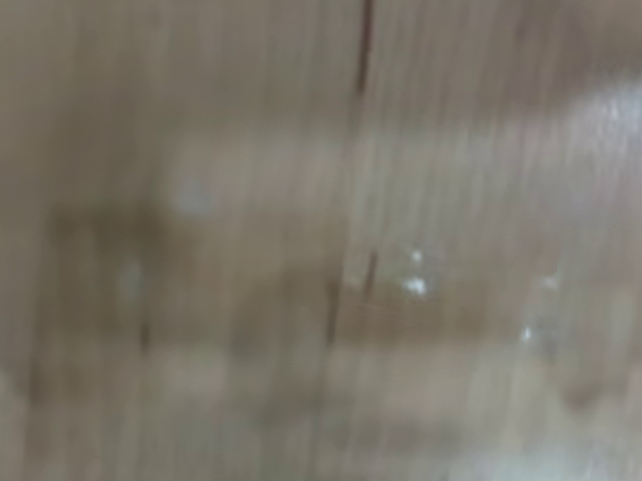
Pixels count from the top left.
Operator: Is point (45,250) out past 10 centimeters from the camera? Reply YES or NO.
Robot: YES
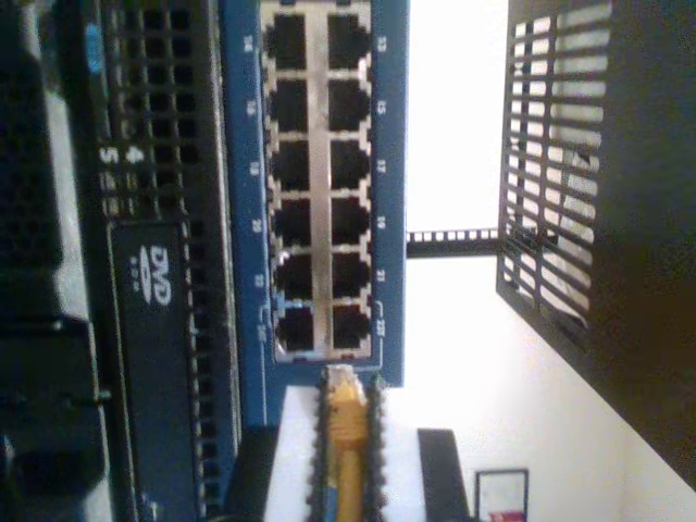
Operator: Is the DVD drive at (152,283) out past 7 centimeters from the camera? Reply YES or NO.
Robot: YES
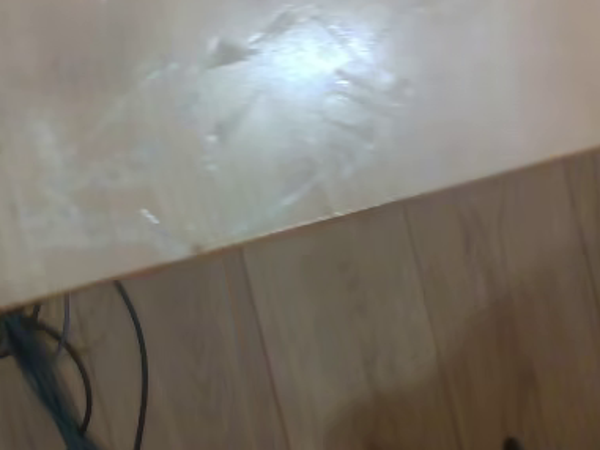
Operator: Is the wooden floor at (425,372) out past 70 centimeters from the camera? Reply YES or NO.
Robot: YES
